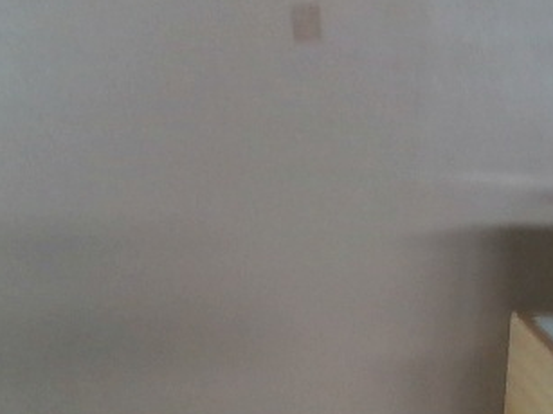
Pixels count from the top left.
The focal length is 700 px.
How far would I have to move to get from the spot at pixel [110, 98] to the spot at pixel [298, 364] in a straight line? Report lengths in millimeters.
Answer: 280 millimeters
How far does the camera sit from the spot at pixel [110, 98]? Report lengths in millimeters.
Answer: 593 millimeters
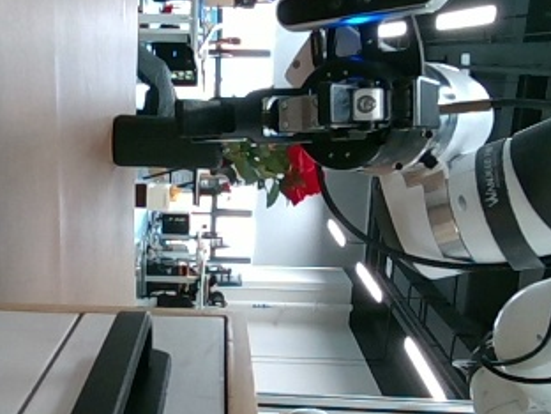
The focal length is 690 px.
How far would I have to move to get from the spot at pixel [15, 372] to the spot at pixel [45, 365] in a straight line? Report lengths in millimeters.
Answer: 14 millimeters
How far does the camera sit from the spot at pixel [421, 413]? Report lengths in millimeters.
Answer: 1649 millimeters
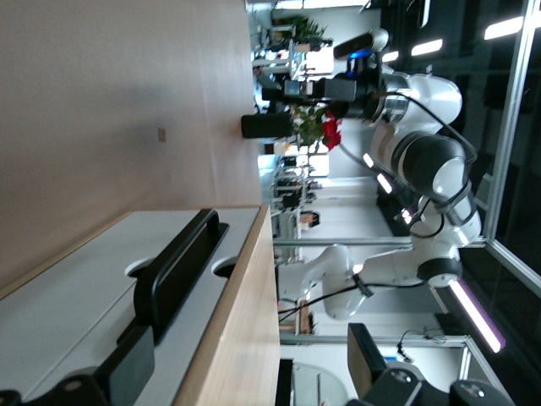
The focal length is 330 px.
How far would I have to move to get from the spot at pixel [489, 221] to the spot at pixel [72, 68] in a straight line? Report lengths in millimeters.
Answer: 1754 millimeters
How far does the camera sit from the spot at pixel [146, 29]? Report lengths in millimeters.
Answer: 534 millimeters
